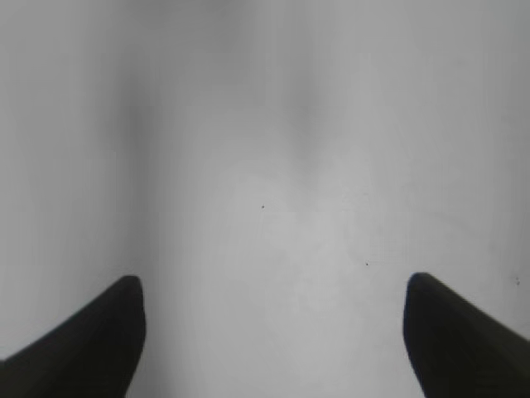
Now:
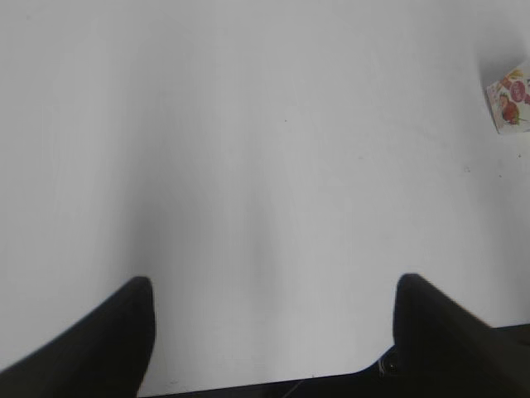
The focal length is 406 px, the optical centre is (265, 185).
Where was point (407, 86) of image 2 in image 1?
[448, 147]
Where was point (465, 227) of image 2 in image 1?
hidden
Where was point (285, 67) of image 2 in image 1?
[261, 116]
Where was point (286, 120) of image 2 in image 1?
[261, 200]
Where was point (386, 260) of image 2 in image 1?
[383, 382]
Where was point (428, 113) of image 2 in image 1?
[473, 190]
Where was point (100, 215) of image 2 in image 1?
[25, 325]
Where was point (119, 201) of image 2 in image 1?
[45, 307]
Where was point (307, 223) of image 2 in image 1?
[287, 338]
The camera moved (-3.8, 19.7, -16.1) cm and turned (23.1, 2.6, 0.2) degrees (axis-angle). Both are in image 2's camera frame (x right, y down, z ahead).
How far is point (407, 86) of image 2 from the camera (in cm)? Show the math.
In image 1: (448, 147)
Lens distortion: small
Corrected for the turn = (448, 147) rotated by (-23.1, -2.6, -0.2) degrees = (434, 313)
Disparity in y = 313 - 86 = 227 px
Pixels from centre = 313 - 185 = 128 px
Depth = (focal length * move down - pixels from centre * move ahead) / disparity = (406 * 19.7 - 128 * (-16.1)) / 227 = (7998.2 - (-2060.8)) / 227 = 10059 / 227 = 44.3 cm
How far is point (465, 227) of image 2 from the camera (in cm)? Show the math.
In image 1: hidden, so can't triangulate
Depth by eye ≈ 41.1 cm
